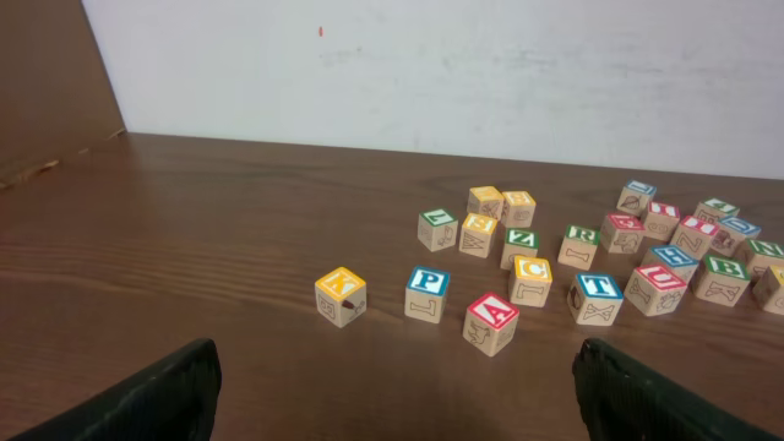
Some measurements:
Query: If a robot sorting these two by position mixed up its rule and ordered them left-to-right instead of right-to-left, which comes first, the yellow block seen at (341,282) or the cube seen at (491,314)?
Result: The yellow block
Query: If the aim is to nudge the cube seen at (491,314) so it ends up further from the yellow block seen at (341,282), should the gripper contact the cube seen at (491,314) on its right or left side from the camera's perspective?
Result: Left
